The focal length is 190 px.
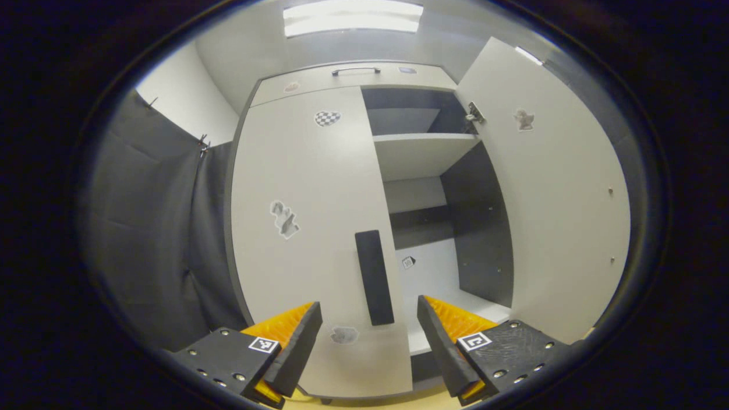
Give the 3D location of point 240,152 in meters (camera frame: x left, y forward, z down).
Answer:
(0.219, 0.263, -0.107)

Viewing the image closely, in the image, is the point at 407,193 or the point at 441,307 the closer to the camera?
the point at 441,307

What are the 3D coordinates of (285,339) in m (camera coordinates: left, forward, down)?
(0.046, 0.072, 0.086)

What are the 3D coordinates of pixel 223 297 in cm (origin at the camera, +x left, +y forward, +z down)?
(71.9, 62.2, 52.5)

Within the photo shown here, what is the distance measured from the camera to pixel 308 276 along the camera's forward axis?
217mm

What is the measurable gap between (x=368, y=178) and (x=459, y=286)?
0.569 metres

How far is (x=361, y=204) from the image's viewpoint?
0.793ft

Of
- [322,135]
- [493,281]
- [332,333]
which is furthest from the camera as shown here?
[493,281]

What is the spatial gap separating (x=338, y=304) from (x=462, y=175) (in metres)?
0.457

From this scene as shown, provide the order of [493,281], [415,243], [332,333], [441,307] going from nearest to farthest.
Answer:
[441,307], [332,333], [493,281], [415,243]

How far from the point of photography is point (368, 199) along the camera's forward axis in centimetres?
24.4

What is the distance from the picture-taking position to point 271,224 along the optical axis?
0.234 meters

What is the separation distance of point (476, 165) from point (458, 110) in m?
0.168

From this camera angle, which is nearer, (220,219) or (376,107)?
(376,107)

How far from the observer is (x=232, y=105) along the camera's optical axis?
144.0 centimetres

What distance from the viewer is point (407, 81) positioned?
1.075ft

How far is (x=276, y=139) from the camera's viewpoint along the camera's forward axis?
26.7 cm

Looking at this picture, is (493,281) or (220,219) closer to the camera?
(493,281)

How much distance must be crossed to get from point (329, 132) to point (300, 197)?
0.407ft

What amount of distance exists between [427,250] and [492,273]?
0.244 meters

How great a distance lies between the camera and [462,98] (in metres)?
0.328

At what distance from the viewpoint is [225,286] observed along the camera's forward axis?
647mm

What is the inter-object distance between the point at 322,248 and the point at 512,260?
0.375 metres
